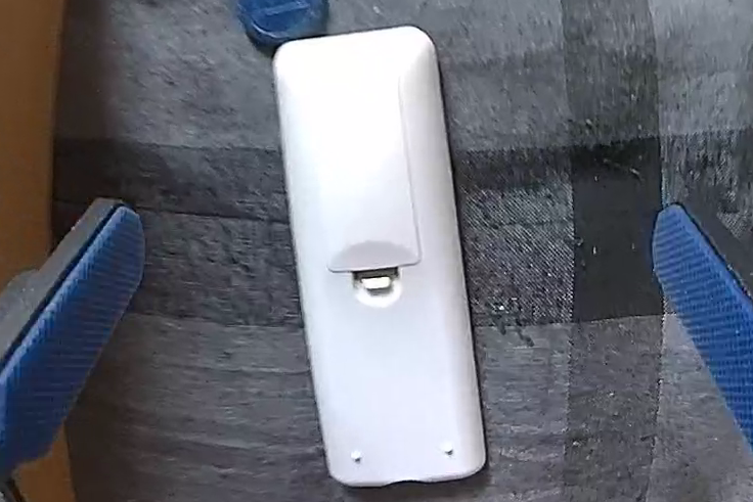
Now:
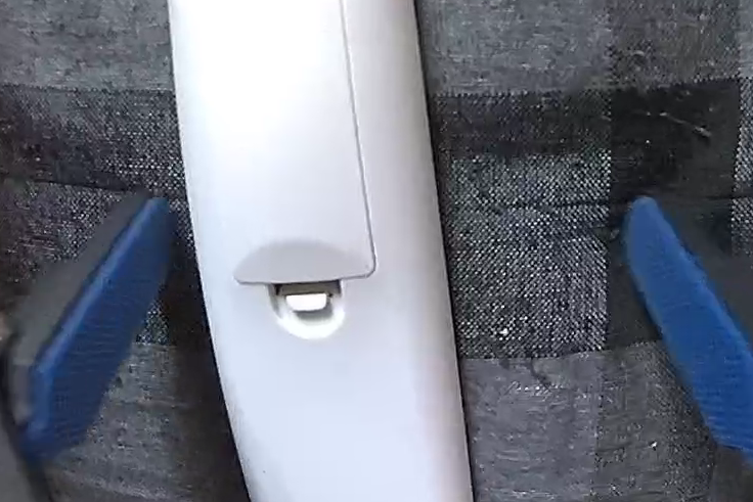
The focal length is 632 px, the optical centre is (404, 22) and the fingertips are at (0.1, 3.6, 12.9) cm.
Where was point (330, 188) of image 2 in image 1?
[390, 210]
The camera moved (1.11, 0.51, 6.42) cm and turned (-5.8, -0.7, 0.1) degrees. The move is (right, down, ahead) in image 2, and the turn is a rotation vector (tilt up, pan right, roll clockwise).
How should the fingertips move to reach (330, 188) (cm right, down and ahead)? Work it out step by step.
In image 1: (390, 210)
Lens distortion: small
Without the rotation = (390, 210) rotated by (5.8, 0.7, -0.1) degrees = (398, 142)
Shift in x = 398 - 330 = 68 px
Pixels from centre = 398 - 404 = -6 px
Depth = (focal length · move right - pixels from centre · move ahead) / shift = (632 · 1.11 - (-6) · 6.42) / 68 = (701.52 - (-38.52)) / 68 = 740.04 / 68 = 10.9 cm
Right of the camera = (x - centre x) · depth / focal length = (330 - 404) · 10.9 / 632 = -1.3 cm
Down from the camera = (y - centre y) · depth / focal length = (188 - 22) · 10.9 / 632 = 2.9 cm
From the fingertips = (right, down, depth) - fingertips = (-1.3, 2.9, 10.9) - (0.1, 3.6, 12.9) = (-1.4, -0.7, -2.0) cm
Between the fingers? maybe
